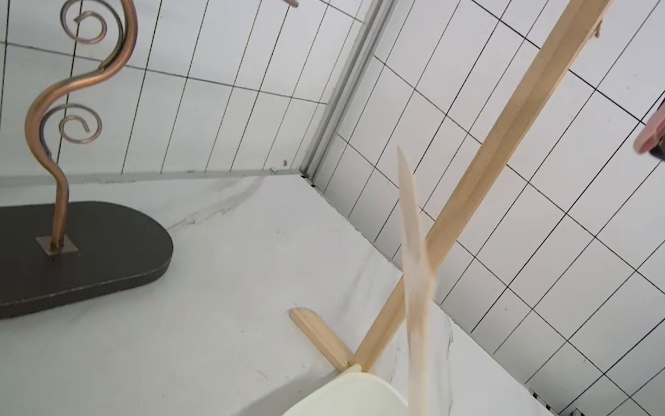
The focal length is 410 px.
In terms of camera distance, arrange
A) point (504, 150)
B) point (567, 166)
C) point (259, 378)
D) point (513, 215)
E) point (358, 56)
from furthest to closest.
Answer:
point (358, 56), point (513, 215), point (567, 166), point (259, 378), point (504, 150)

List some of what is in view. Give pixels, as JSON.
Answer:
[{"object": "postcard", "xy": [415, 294]}]

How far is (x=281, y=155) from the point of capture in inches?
33.62

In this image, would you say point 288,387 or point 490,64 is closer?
point 288,387

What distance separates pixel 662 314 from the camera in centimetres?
54.7

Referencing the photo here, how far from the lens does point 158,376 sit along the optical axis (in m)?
0.399

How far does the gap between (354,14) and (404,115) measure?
0.589ft

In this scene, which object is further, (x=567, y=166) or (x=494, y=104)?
(x=494, y=104)

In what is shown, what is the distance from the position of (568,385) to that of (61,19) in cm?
84.5

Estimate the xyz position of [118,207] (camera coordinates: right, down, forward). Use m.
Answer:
(-0.242, 0.004, 0.534)

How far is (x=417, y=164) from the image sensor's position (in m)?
0.791

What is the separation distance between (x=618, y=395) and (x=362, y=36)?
0.757m

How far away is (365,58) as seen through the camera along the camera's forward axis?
827mm

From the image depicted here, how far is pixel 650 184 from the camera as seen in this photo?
1.807ft

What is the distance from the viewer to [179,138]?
68.5 cm

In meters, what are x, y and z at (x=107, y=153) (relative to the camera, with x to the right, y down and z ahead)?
(-0.291, -0.062, 0.627)

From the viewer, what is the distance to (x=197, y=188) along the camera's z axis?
679 mm

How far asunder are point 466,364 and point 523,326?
0.502 feet
